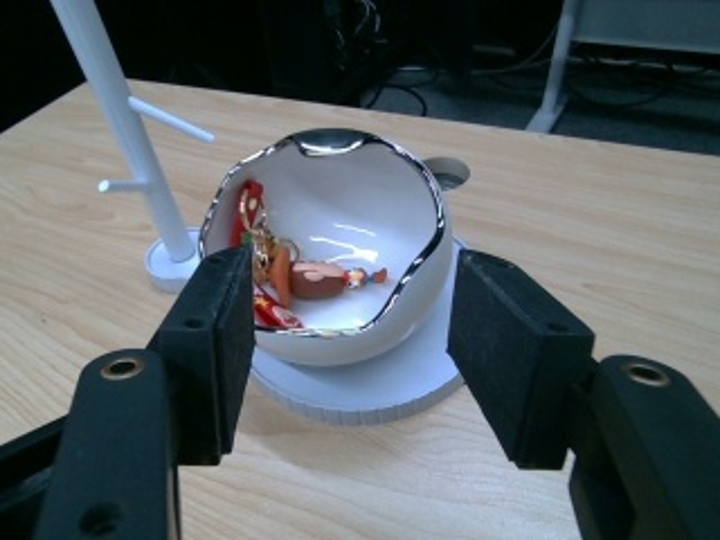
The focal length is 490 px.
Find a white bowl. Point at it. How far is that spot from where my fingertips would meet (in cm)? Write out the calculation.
Where the fingertips would meet: pixel (352, 307), depth ≈ 11.2 cm
White bowl: pixel (352, 192), depth ≈ 31.2 cm
Ahead = object depth − fingertip depth = 31.2 − 11.2 = 20.0 cm
Right of the fingertips ≈ 1.6 cm
Down from the fingertips ≈ -5.9 cm
Total distance = √(ahead² + right² + down²) = √(20.0² + 1.6² + (-5.9)²) = 20.9 cm
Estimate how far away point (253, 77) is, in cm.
173.9
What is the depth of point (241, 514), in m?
0.248
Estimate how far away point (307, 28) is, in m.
1.550
